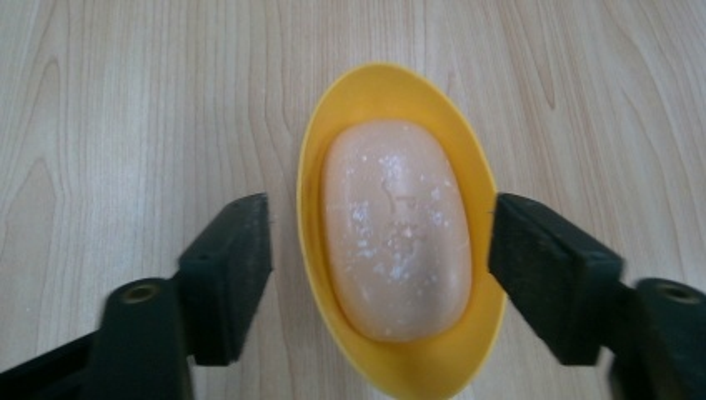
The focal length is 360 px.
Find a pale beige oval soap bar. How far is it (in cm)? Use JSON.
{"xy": [395, 215], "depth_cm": 13.9}
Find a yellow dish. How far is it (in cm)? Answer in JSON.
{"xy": [425, 369], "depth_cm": 13.2}
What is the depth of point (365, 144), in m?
0.147
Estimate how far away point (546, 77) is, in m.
0.219
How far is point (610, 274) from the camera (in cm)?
6.7
